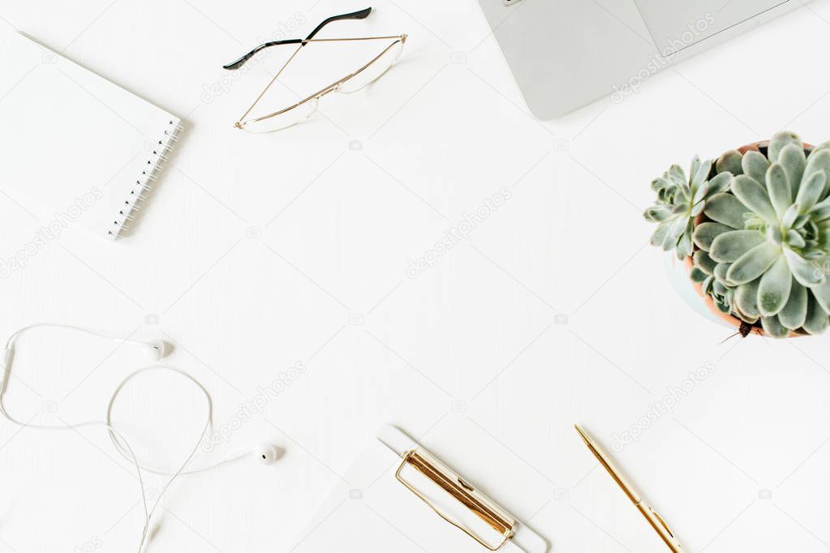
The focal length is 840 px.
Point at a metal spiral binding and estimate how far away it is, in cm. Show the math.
Pixel: (146, 179)
Edges: (112, 238), (178, 122)
Size in the image = sqrt((178 - 112)^2 + (238 - 122)^2) = 133 px
Real size ≈ 9.8 cm
Depth = focal length * real size / size in the image = 840 * 9.8 / 133 = 61.9 cm
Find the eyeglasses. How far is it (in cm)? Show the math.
Pixel: (315, 99)
Edges: (235, 123), (406, 36)
Size in the image = sqrt((406 - 235)^2 + (123 - 36)^2) = 192 px
Real size ≈ 14.2 cm
Depth = focal length * real size / size in the image = 840 * 14.2 / 192 = 62.1 cm
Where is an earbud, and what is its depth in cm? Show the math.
Pixel: (255, 453)
Edges: (225, 457), (281, 451)
Size in the image = sqrt((281 - 225)^2 + (457 - 451)^2) = 56 px
Real size ≈ 4.1 cm
Depth = focal length * real size / size in the image = 840 * 4.1 / 56 = 61.5 cm
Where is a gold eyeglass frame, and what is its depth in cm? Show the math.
Pixel: (323, 90)
Edges: (233, 125), (404, 34)
Size in the image = sqrt((404 - 233)^2 + (125 - 34)^2) = 194 px
Real size ≈ 13.9 cm
Depth = focal length * real size / size in the image = 840 * 13.9 / 194 = 60.2 cm
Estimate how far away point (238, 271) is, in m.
0.62
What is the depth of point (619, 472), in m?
0.60
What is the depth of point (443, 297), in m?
0.61
